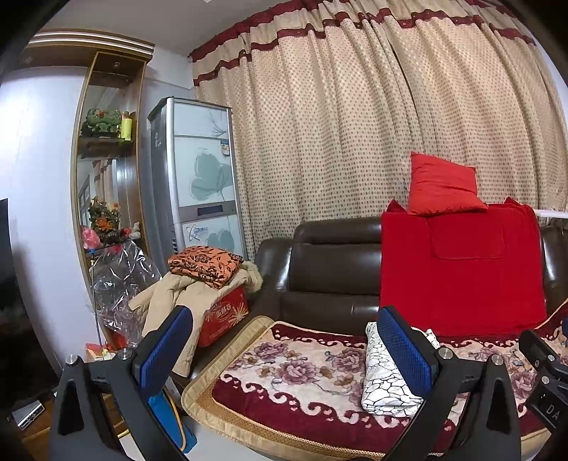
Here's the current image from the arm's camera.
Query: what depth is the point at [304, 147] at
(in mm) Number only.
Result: 1165
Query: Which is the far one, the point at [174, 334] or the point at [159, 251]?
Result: point at [159, 251]
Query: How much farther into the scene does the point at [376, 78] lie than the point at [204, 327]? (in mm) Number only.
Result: 153
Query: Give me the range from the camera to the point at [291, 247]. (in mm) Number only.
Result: 1208
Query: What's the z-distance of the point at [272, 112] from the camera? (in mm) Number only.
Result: 1198
